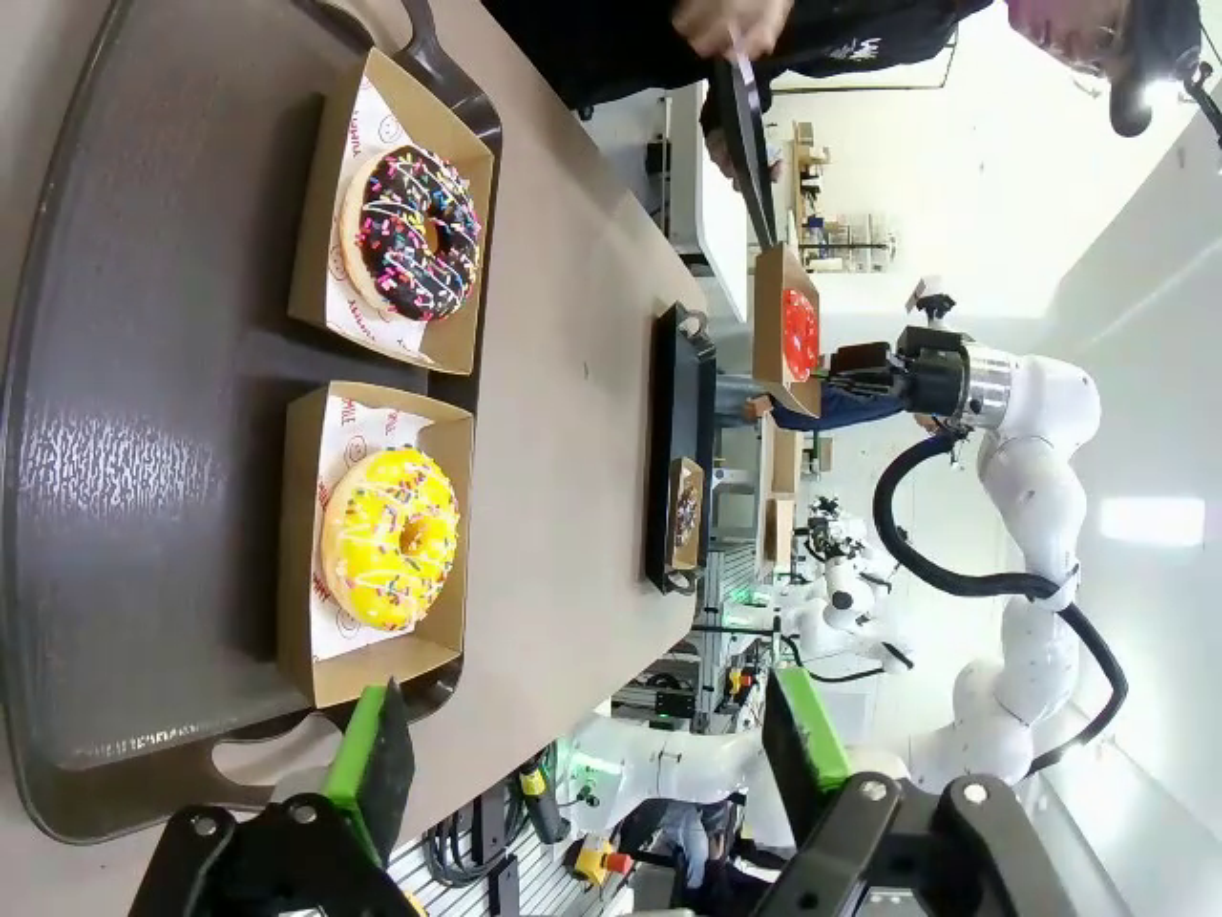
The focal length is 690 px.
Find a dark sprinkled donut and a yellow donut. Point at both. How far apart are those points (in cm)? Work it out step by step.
Dark sprinkled donut: pixel (417, 234), depth: about 32.4 cm
Yellow donut: pixel (392, 511), depth: about 32.3 cm
Offset across the image: about 13.8 cm
Depth offset = 32.4 - 32.3 = 0.1 cm
Distance = sqrt(offset across the image^2 + depth offset^2) = sqrt(13.8^2 + 0.1^2) = 13.8 cm
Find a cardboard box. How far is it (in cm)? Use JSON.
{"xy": [413, 654], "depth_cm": 36.2}
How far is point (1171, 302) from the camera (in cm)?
236.5
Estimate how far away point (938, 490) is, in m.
4.228
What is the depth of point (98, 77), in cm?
17.5
